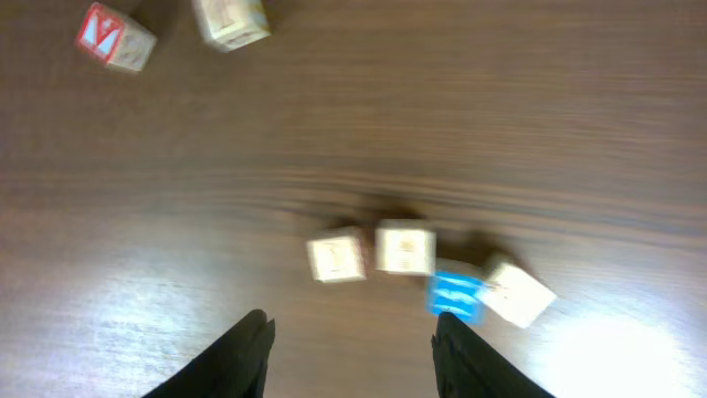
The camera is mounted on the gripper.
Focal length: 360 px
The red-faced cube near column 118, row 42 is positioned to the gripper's left.
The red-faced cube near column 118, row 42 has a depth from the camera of 231 mm.
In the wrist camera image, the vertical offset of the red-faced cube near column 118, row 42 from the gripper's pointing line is 67 mm up.
